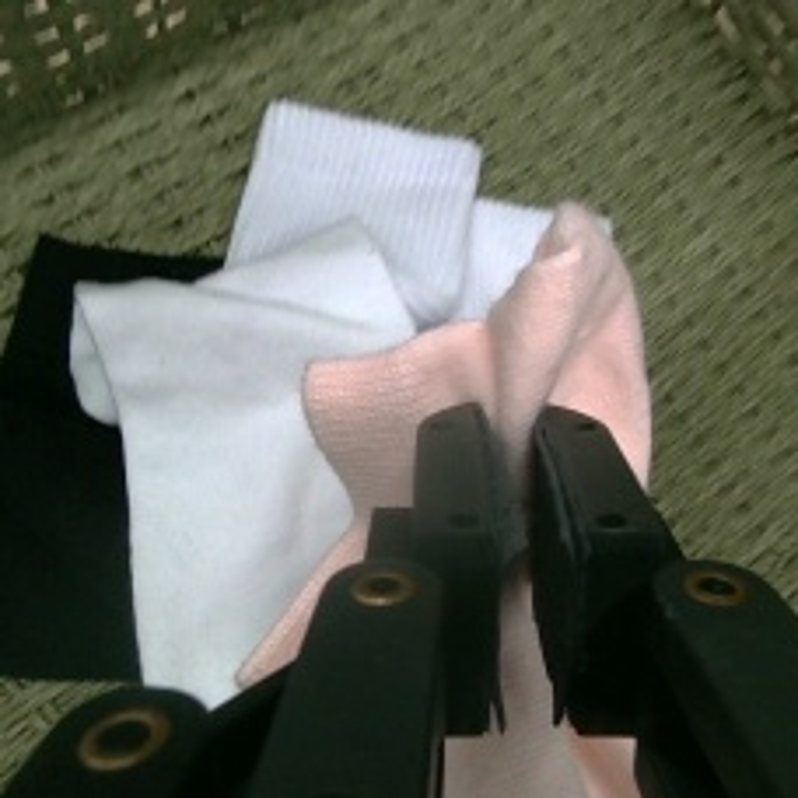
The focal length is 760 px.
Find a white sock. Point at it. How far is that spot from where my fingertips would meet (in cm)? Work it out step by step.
Where the fingertips would meet: pixel (499, 470), depth ≈ 11.4 cm
White sock: pixel (379, 173), depth ≈ 23.7 cm
Forward = object depth - fingertip depth = 23.7 - 11.4 = 12.3 cm
Right of the fingertips ≈ -2.7 cm
Down from the fingertips ≈ -8.5 cm
Straight-line distance = sqrt(forward^2 + right^2 + down^2) = sqrt(12.3^2 + (-2.7)^2 + (-8.5)^2) = 15.2 cm
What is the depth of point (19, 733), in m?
0.194
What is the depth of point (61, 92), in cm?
22.8
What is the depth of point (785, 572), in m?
0.233
